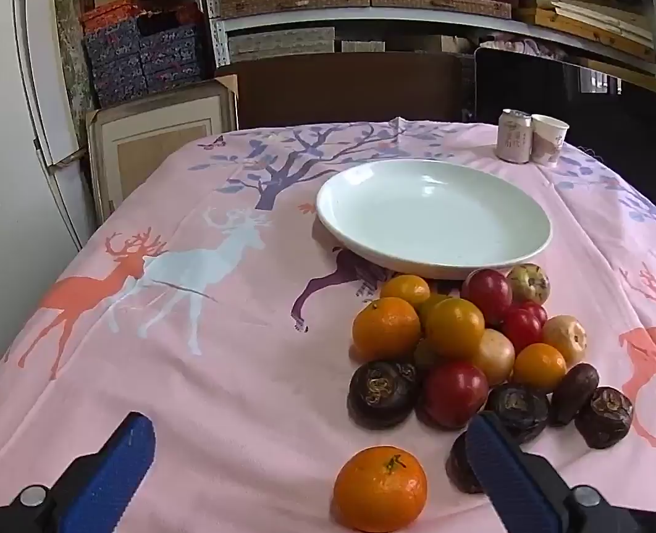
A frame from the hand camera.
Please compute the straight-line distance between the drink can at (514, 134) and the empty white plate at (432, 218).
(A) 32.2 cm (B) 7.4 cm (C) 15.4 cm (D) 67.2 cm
A
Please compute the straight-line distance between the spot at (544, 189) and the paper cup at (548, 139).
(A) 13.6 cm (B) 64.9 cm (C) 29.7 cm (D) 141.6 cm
A
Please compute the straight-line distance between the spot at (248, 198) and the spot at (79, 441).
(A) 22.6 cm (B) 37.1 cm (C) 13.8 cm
B
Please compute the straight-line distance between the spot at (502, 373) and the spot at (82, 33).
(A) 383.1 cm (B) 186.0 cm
B
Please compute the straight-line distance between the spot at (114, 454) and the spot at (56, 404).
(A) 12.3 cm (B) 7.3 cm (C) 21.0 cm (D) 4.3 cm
C
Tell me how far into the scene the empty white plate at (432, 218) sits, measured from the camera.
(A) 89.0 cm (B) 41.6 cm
B
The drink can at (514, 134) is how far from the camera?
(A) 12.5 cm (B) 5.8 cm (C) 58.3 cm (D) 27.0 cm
C
